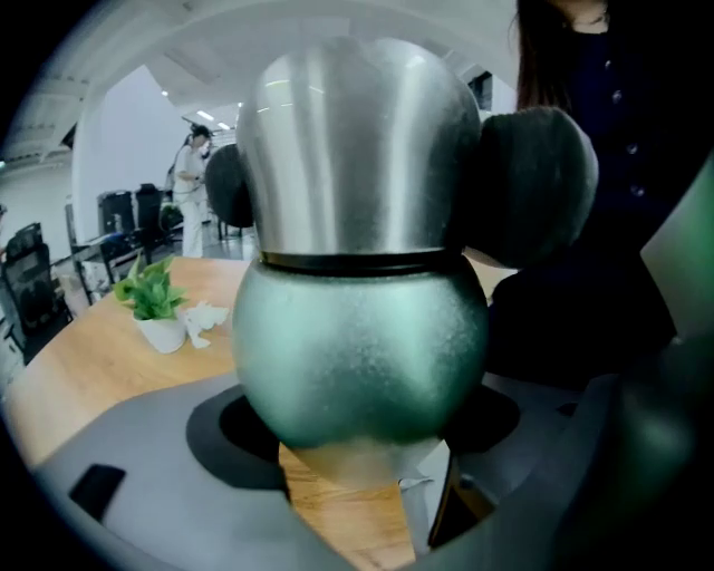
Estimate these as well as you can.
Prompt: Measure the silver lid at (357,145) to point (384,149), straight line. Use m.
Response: approximately 0.006 m

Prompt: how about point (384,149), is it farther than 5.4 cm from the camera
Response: no

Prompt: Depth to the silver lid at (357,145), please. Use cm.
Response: approximately 3.3 cm

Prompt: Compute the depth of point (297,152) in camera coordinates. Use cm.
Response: approximately 3.3 cm

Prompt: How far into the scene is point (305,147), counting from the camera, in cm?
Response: approximately 3.3 cm

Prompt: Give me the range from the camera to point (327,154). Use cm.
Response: approximately 3.5 cm

